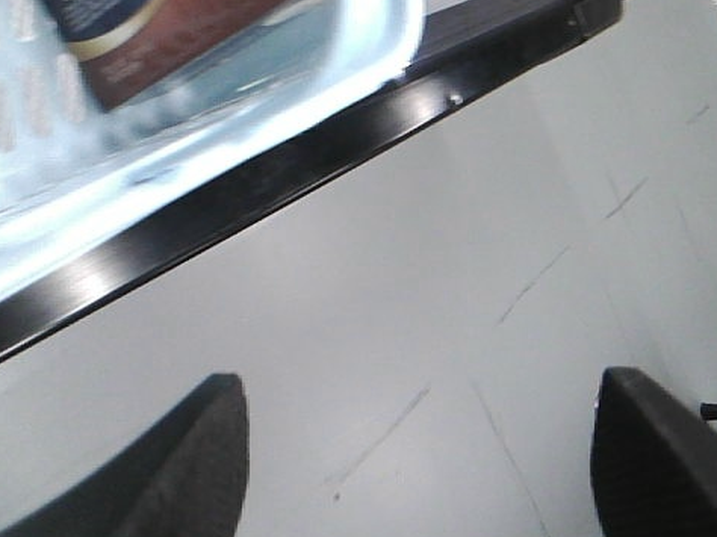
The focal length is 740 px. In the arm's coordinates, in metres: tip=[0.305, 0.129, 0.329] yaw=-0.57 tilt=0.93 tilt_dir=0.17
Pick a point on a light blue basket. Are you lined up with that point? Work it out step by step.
Light blue basket: at (391, 11)
Going straight down, the gripper lands: left of the picture
Offset right in the picture ≈ 0.099 m
Offset up in the picture ≈ 0.151 m
Picture right, in the arm's axes = (cos(yaw), sin(yaw)) = (cos(-0.57), sin(-0.57)) = (0.842, -0.540)
Picture up, in the arm's axes = (-sin(yaw), cos(yaw)) = (0.540, 0.842)
Move = offset right × picture right + offset up × picture up = 0.099 × (0.842, -0.540) + 0.151 × (0.540, 0.842) = (0.165, 0.074) m
Goal = tip + move = (0.305, 0.129) + (0.165, 0.074) = (0.470, 0.203) m
Distance to move = √(0.165² + 0.074²) = 0.181 m
Lined up (within 0.02 m)? 0.181 ≥ 0.02, so no
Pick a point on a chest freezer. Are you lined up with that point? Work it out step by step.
Chest freezer: at (412, 108)
Going straight down, the gripper lands: left of the picture
Offset right in the picture ≈ 0.266 m
Offset up in the picture ≈ 0.197 m
Picture right, in the arm's axes = (cos(yaw), sin(yaw)) = (cos(-0.57), sin(-0.57)) = (0.842, -0.540)
Picture up, in the arm's axes = (-sin(yaw), cos(yaw)) = (0.540, 0.842)
Move = offset right × picture right + offset up × picture up = 0.266 × (0.842, -0.540) + 0.197 × (0.540, 0.842) = (0.330, 0.022) m
Goal = tip + move = (0.305, 0.129) + (0.330, 0.022) = (0.635, 0.151) m
Distance to move = √(0.330² + 0.022²) = 0.331 m
Lined up (within 0.02 m)? 0.331 ≥ 0.02, so no
